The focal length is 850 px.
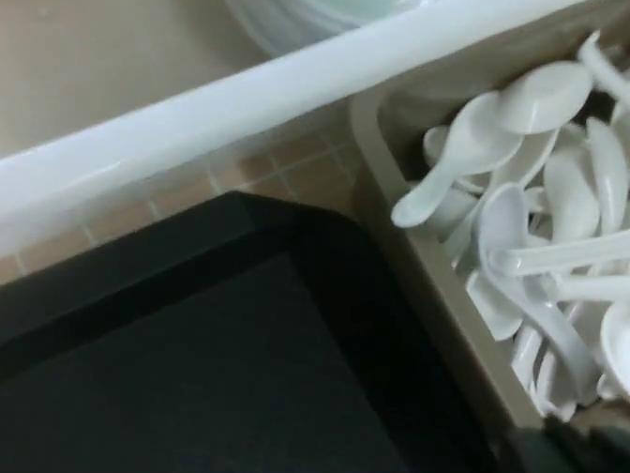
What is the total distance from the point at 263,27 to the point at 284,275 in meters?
0.137

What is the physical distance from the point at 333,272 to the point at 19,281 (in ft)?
0.571

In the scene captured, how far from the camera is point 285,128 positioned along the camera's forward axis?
0.464 meters

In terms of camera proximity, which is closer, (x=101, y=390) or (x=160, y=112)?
(x=160, y=112)

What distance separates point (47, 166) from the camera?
1.012ft

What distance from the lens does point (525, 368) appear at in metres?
0.454

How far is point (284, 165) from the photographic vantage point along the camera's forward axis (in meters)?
0.503

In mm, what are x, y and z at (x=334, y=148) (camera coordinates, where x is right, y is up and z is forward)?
(11, 53, 518)

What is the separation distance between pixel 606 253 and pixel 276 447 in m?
0.203

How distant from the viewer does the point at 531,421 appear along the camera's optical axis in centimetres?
39.1

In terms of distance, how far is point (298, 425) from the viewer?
1.487ft

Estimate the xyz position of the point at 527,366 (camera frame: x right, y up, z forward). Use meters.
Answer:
(0.112, -0.069, 0.455)

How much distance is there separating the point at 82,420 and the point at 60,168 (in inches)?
6.34

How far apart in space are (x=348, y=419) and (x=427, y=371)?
5.5 centimetres

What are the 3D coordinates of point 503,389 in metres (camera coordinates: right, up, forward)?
(0.086, -0.070, 0.392)

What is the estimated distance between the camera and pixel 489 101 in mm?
506

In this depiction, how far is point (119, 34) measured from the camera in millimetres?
499

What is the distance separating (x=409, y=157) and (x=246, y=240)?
11.5 centimetres

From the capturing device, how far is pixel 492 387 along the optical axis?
0.393 m

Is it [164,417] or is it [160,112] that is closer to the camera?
[160,112]
